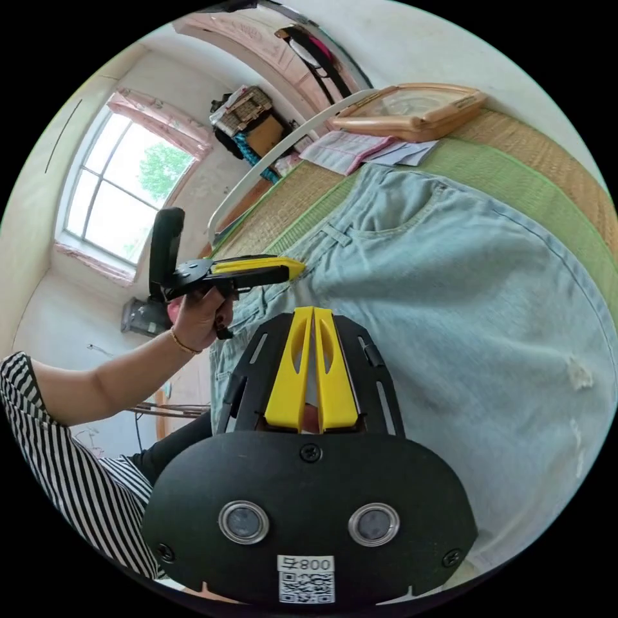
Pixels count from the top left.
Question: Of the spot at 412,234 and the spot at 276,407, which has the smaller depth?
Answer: the spot at 276,407

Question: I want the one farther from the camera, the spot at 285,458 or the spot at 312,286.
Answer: the spot at 312,286

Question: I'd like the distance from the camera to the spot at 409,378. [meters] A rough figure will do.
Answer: 0.18 m

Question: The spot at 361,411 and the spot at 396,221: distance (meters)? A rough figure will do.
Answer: 0.28 m

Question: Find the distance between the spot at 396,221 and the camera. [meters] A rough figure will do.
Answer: 0.24 m

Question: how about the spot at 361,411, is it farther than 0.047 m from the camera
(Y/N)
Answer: Y

